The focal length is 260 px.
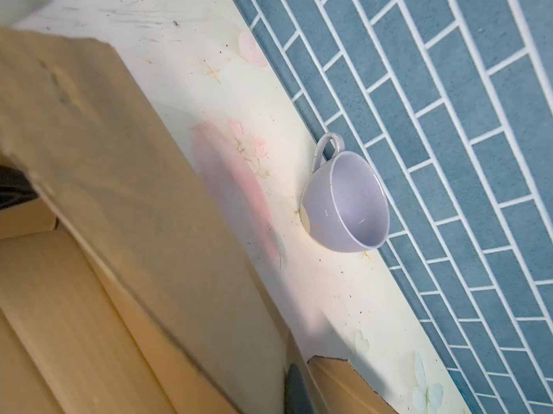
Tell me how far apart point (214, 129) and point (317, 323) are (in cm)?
25.4

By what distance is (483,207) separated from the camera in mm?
370

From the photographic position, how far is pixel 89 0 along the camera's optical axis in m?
0.27

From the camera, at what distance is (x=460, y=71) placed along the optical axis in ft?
1.07

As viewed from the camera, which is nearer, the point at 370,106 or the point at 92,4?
the point at 92,4

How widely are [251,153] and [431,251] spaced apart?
0.34 m

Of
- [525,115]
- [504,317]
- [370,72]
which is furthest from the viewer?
[504,317]

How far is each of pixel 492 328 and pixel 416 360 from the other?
14.0 centimetres

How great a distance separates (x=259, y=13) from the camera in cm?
44.3

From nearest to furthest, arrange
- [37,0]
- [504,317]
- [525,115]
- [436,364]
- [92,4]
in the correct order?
1. [37,0]
2. [92,4]
3. [525,115]
4. [504,317]
5. [436,364]

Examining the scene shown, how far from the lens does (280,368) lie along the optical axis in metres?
0.08

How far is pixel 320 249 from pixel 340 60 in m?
0.26

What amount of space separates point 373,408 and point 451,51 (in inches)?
16.44

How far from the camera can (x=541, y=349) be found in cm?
40.4

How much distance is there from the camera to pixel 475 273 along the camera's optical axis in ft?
1.36

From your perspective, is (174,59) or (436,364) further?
(436,364)

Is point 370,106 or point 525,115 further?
point 370,106

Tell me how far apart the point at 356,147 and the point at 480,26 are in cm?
19.3

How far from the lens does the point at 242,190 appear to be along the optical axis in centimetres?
31.6

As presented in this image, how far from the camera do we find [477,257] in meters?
0.40

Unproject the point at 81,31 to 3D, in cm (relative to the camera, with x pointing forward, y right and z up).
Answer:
(25.9, -17.8, 15.0)

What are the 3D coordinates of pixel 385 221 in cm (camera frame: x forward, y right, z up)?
(35.0, 14.6, -1.9)

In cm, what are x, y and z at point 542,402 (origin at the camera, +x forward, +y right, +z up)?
(44.1, 47.8, -32.9)
